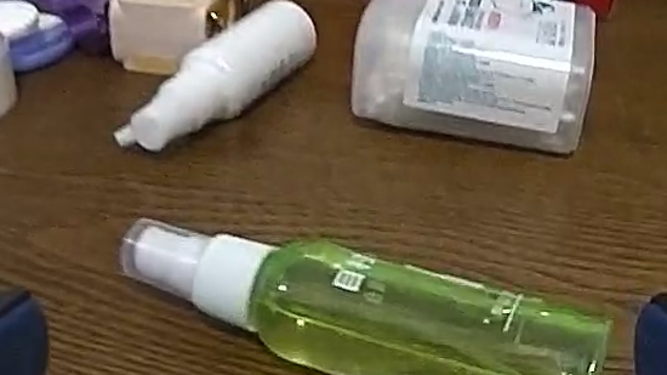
Sorting by position in the frame with the highest in the image listed first, which of the small white spray bottle near (223, 73) or the white cap near (210, 271) comes first?
=> the small white spray bottle
Tapping the green spray bottle near (507, 358) on its right side as the camera sees it: will that move the green spray bottle near (507, 358) away from the white cap near (210, 271)?
=> no
A person stands across from the camera looking straight at it. To that person, is the white cap near (210, 271) on the right or left side of the green spray bottle near (507, 358)?
=> right
If a flash went off at the camera, which object would its light reach first, the small white spray bottle near (223, 73) or the green spray bottle near (507, 358)?
=> the green spray bottle
For an observer way out past the green spray bottle near (507, 358) and the small white spray bottle near (223, 73), facing the camera, which would be the foreground object, the small white spray bottle near (223, 73) or the green spray bottle near (507, 358)?
=> the small white spray bottle
